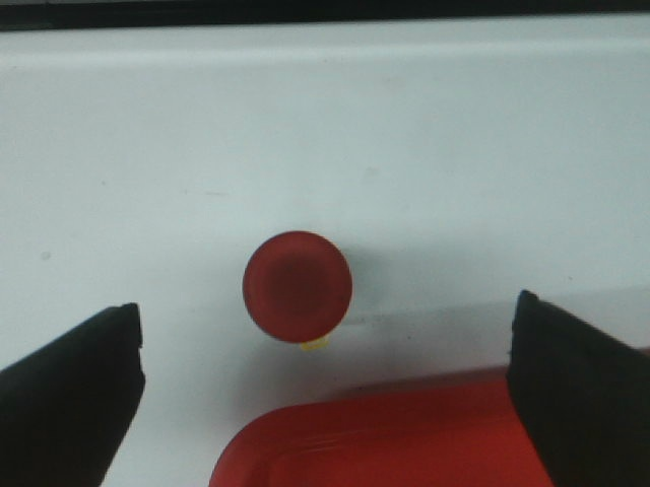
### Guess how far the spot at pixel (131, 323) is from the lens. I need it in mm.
approximately 91 mm

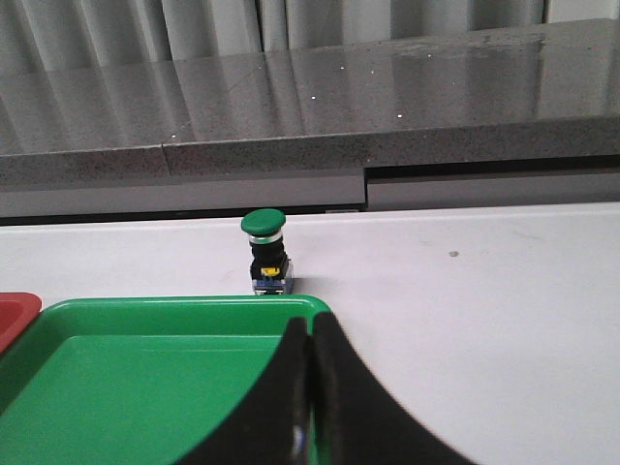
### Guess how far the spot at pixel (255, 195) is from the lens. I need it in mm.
approximately 572 mm

